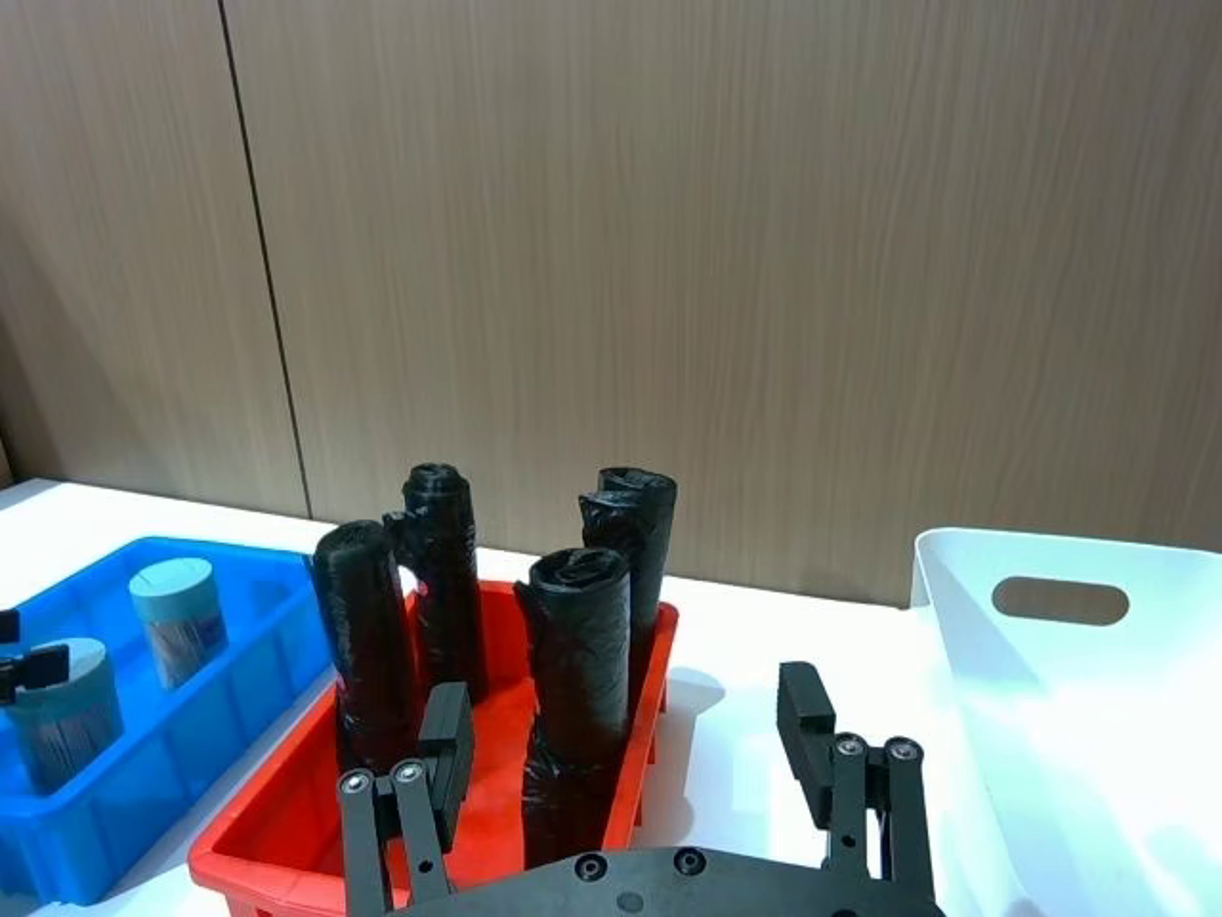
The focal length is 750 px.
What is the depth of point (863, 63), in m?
0.484
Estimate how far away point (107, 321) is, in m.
0.761
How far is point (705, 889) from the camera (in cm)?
10.5
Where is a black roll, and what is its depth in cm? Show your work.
Location: (354, 572)
Endpoints: (332, 652), (410, 641)
Size in pixels = sqrt((410 - 332)^2 + (652 - 641)^2) = 79 px
Actual size ≈ 3.8 cm
Depth = focal length * actual size / size in pixels = 750 * 3.8 / 79 = 36.1 cm
